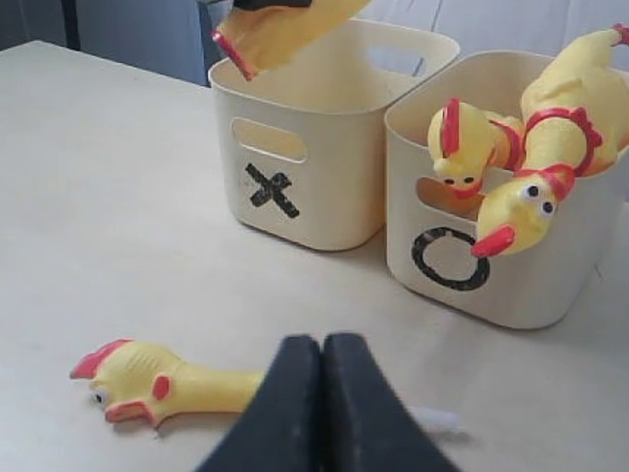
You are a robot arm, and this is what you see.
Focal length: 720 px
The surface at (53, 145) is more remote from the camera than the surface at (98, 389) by 353 millimetres.
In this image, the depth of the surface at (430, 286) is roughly 591 millimetres.
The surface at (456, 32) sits 927 millimetres from the camera.
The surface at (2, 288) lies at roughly 620 millimetres from the camera.
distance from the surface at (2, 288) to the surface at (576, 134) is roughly 473 millimetres
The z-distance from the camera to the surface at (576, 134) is 471 millimetres.
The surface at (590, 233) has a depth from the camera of 536 millimetres.
